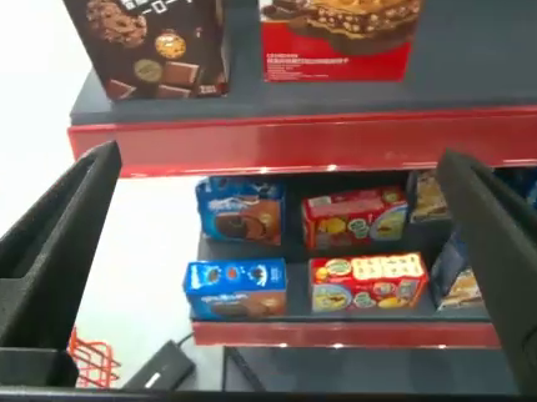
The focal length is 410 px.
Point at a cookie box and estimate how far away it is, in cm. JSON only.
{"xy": [236, 289], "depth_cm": 51.4}
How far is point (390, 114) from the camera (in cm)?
25.3
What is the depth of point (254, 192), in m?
0.569
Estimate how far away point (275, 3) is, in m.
0.231
